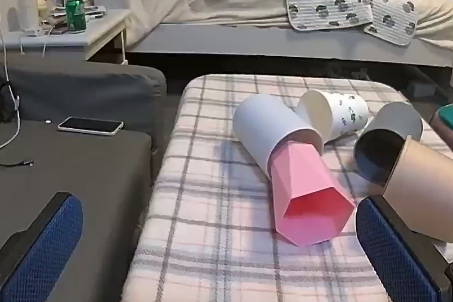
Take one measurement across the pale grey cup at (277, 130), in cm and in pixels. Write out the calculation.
Real size ≈ 6.7 cm
Edges: (249, 153), (297, 115)
Apparent size = sqrt((297 - 249)^2 + (153 - 115)^2) = 61 px
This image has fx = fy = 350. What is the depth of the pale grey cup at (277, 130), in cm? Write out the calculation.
Depth = focal length * real size / apparent size = 350 * 6.7 / 61 = 38.4 cm
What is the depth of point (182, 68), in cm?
189.2
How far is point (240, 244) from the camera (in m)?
0.288
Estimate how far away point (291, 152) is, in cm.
32.9
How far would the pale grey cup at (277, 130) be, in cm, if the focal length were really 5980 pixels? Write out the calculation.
Depth = focal length * real size / apparent size = 5980 * 6.7 / 61 = 656.8 cm
